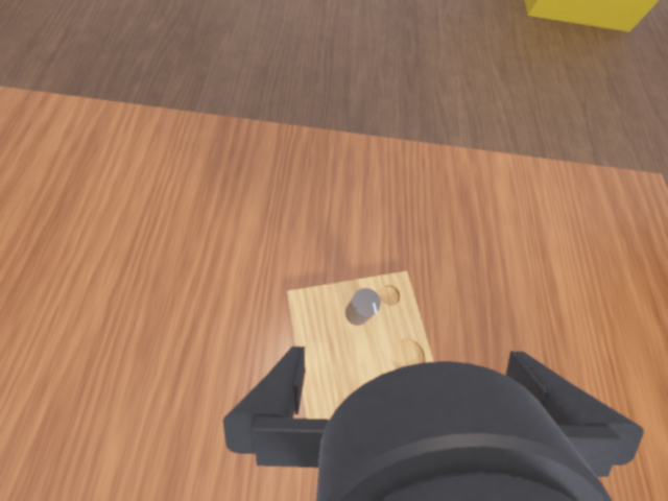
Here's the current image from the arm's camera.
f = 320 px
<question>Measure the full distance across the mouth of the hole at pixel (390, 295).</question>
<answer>approximately 2 cm</answer>
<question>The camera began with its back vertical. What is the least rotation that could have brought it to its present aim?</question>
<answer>approximately 67°</answer>
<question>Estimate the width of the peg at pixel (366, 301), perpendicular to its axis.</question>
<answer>approximately 2 cm</answer>
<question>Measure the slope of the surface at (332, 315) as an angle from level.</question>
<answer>approximately 0°</answer>
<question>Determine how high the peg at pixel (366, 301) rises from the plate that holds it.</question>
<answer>approximately 4 cm</answer>
